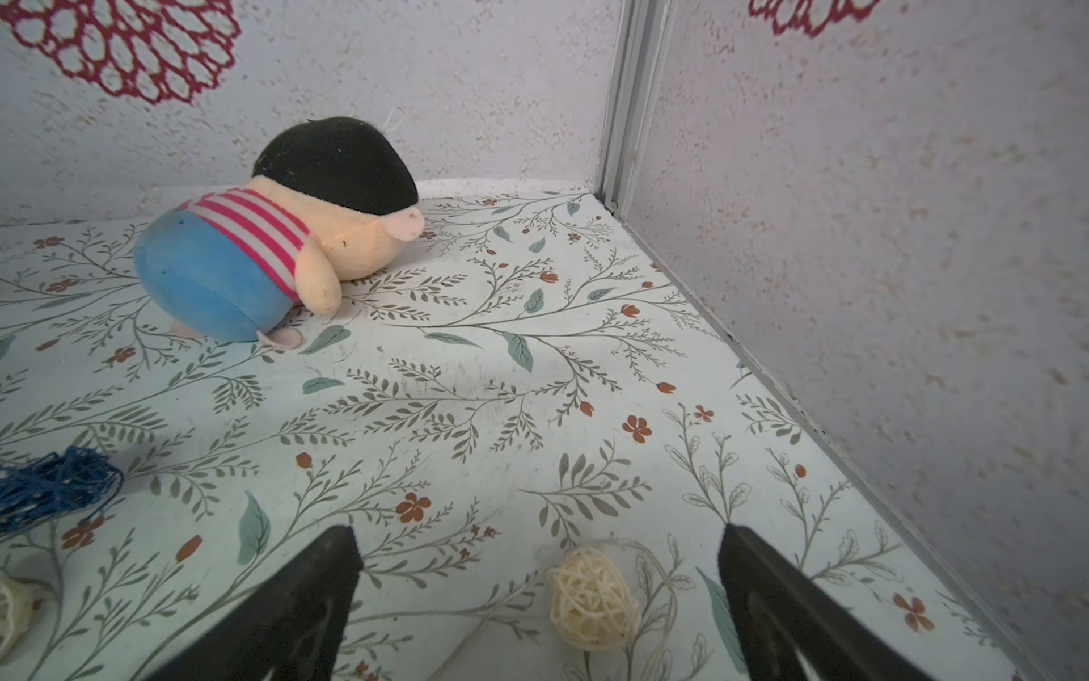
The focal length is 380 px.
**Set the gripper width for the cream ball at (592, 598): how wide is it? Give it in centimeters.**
3.0

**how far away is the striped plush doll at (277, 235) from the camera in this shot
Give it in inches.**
9.0

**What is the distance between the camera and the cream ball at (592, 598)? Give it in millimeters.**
137

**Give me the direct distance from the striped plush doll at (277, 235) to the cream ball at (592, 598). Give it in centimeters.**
24.7

